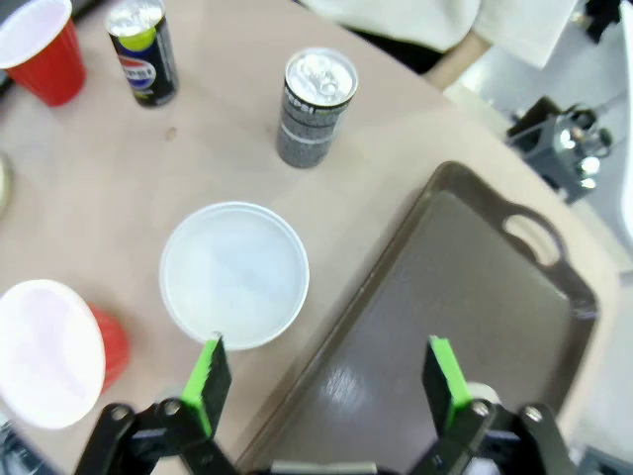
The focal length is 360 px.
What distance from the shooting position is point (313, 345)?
305 millimetres

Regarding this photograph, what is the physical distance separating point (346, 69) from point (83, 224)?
0.887 feet

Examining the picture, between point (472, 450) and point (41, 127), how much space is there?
17.70 inches

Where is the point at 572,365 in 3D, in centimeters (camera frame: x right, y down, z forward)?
(29.5, 14.2, 33.4)

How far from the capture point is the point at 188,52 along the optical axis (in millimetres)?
340

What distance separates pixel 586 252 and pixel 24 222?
65.6cm

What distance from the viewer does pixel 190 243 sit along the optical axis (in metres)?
0.284

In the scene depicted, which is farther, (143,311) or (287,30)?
(287,30)

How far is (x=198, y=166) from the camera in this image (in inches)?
12.54

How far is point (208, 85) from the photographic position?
1.102 feet

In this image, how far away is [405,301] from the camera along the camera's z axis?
325 mm

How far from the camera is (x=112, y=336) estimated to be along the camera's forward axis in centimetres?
22.8

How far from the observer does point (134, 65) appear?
24.9 cm

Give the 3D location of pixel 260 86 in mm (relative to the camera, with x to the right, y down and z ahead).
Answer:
(-63, -165, 345)

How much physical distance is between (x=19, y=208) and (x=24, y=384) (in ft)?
0.700

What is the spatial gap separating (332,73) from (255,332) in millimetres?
215

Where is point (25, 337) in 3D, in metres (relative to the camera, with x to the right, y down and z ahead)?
(-0.187, 0.058, 0.166)

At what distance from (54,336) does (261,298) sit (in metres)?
0.173

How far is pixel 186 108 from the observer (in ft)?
1.075
